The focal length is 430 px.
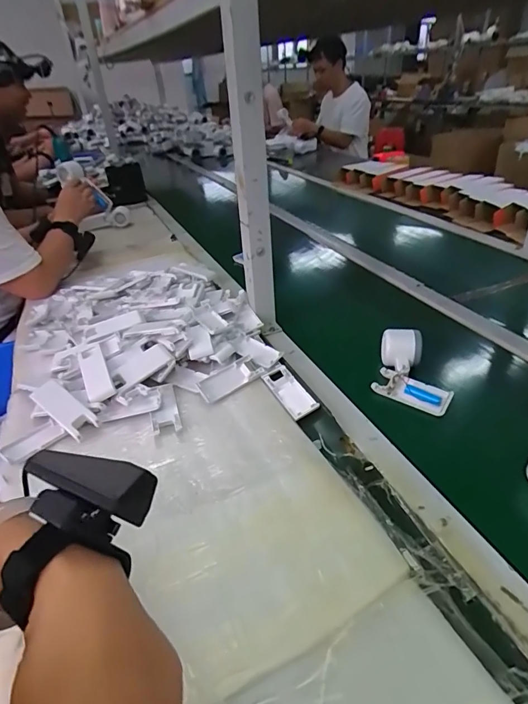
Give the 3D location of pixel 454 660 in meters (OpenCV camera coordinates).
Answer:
(0.149, 0.242, 0.338)

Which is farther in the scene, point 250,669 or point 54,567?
point 250,669

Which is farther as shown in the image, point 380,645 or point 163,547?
point 163,547

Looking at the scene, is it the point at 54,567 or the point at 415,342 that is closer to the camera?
the point at 54,567

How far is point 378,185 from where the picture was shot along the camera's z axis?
1.607 metres

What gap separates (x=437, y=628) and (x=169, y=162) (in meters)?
2.623

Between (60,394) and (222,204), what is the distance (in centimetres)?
200.2

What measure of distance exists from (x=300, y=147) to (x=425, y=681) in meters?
2.558

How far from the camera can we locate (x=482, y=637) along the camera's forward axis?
0.358 metres

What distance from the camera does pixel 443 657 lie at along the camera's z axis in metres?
0.340

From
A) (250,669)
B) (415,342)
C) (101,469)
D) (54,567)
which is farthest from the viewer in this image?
(415,342)

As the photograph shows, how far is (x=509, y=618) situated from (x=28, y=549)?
0.382 m

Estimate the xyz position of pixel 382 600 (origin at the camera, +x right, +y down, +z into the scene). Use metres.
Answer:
(0.104, 0.218, 0.377)

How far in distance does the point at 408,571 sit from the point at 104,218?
4.233ft

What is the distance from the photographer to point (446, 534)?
0.434 metres

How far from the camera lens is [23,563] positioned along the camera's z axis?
0.710 feet

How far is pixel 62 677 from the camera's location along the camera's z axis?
7.35 inches

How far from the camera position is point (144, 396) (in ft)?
1.995

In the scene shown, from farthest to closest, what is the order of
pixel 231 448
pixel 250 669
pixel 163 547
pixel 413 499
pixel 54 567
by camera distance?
pixel 231 448
pixel 413 499
pixel 163 547
pixel 250 669
pixel 54 567

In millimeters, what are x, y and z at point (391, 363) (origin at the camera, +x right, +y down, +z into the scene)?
(196, 18, 661)

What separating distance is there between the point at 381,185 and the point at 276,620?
5.121 feet

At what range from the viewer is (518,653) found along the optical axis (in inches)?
13.61

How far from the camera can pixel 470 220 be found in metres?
1.229
